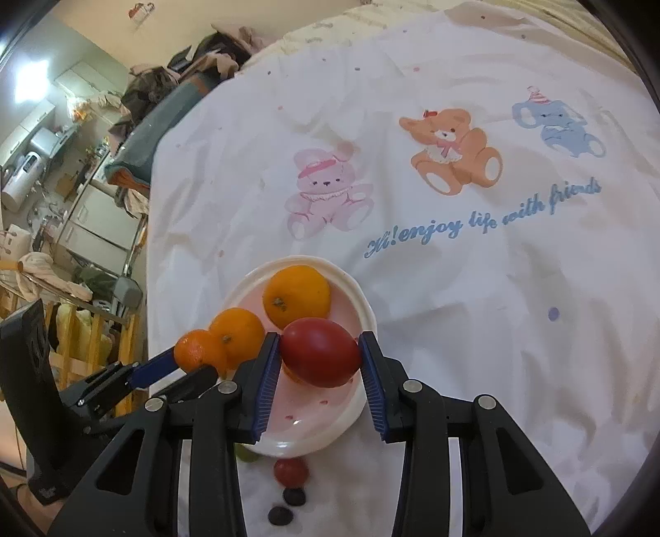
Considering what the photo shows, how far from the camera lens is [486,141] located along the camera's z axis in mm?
203

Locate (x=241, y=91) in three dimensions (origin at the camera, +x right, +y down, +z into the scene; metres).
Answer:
(-0.203, -0.472, 0.510)

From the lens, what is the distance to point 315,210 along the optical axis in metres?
0.293

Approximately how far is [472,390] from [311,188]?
0.278m

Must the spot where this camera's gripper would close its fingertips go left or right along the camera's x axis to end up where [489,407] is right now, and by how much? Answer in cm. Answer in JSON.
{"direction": "right", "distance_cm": 5.2}

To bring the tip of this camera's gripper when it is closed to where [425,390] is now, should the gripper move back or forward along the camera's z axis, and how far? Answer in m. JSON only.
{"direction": "back", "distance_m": 0.057}

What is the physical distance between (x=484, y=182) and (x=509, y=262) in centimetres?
8.5

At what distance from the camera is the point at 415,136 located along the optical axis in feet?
0.811

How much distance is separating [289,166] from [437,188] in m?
0.209

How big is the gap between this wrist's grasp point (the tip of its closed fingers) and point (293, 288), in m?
0.091

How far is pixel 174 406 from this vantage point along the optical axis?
0.224ft

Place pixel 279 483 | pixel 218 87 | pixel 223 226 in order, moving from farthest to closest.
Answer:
pixel 218 87
pixel 223 226
pixel 279 483

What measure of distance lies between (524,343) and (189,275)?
1.351ft

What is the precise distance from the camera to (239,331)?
0.751 feet

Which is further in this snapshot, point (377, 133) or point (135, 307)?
point (135, 307)

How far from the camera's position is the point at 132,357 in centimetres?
109.5

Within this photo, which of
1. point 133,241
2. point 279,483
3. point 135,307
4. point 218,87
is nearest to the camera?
point 279,483

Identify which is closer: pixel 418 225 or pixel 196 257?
pixel 418 225

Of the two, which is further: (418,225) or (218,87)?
(218,87)

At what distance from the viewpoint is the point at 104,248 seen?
1.751 metres

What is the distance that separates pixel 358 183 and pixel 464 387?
0.233 m

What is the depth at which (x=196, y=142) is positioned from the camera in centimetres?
44.9

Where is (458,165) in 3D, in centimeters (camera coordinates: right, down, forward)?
(14.3, -11.3, 21.7)

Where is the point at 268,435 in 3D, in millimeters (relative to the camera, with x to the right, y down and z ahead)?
(-48, 152, 203)

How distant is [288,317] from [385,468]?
0.152 meters

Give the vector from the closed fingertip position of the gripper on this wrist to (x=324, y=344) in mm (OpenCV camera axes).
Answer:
(1, -7, -24)

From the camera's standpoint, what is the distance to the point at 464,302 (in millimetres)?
170
